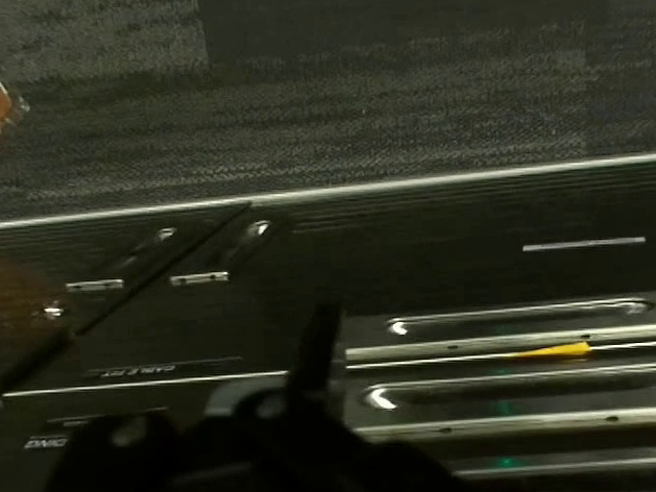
Q1. Going by depth from the camera, is point (x=313, y=477) the nearer one relative to point (x=288, y=401)? Yes or no?
A1. yes

Q2. Going by depth from the camera, is point (x=335, y=471) the nearer one relative to point (x=236, y=473)? Yes or no?
A2. yes

Q3. Compute the norm of the vector from point (x=288, y=401) to point (x=236, y=473).
A3. 1.3 cm

Q4. What distance separates point (x=238, y=462) from the camera?
A4. 11.1 cm

Q5. Please give distance of point (x=335, y=471) from point (x=313, y=477).
A5. 0.4 cm

